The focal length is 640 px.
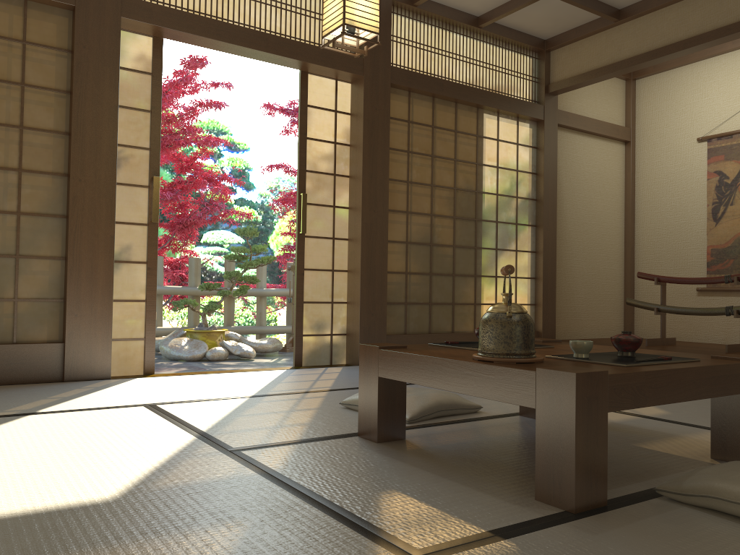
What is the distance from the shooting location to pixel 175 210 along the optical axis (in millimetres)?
7954

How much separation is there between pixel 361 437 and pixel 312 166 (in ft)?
9.59

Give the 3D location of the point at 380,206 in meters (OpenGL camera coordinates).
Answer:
(0.08, 0.56, -5.01)

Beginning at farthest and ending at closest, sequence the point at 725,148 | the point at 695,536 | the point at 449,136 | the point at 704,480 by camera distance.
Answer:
1. the point at 725,148
2. the point at 449,136
3. the point at 704,480
4. the point at 695,536

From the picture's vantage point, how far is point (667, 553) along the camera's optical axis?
1358 millimetres

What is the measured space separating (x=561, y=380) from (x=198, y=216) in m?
6.26

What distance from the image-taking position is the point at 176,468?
6.36 feet

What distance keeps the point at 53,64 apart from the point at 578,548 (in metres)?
3.85

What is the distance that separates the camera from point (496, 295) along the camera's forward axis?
19.1 feet

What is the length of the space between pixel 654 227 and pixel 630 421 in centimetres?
440

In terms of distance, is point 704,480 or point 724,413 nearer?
point 704,480

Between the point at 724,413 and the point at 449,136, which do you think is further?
the point at 449,136

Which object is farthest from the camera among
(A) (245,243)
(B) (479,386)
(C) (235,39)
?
(A) (245,243)

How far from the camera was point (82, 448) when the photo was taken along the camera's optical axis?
2167mm

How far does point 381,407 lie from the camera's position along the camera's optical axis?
91.6 inches

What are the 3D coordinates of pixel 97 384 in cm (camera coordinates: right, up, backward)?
(-154, -61, -363)

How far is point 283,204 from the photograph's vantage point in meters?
9.85

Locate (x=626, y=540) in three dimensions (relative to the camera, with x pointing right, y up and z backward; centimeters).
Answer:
(57, -59, -142)

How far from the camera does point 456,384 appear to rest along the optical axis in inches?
77.6

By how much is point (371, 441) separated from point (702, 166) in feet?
17.6

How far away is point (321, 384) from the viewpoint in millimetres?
3785

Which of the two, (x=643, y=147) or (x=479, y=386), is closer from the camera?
(x=479, y=386)

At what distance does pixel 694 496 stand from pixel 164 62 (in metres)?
10.6
